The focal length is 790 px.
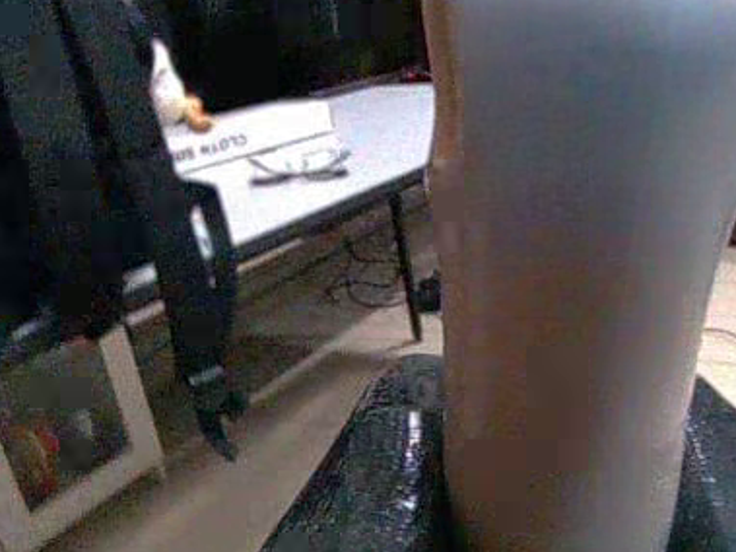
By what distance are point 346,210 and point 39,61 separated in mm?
399

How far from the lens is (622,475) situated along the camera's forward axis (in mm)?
56

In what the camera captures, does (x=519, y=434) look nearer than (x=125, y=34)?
Yes

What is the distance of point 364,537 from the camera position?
0.060 metres

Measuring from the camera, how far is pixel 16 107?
543 mm

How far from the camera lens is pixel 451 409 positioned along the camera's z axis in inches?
2.41

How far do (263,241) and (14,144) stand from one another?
0.906ft

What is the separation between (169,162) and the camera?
24.15 inches

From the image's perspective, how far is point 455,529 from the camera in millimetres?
64

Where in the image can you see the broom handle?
(599, 238)

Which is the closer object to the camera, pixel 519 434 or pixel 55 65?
pixel 519 434

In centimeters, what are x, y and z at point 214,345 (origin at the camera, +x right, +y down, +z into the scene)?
(-11.8, 5.4, 63.3)

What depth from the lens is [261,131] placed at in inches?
48.98

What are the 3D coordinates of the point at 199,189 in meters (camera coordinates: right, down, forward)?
(-0.151, -0.078, 0.747)

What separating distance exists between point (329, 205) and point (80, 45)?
34.7cm

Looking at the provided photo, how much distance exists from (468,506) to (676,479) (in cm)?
1.7

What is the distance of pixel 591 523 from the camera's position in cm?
5.7
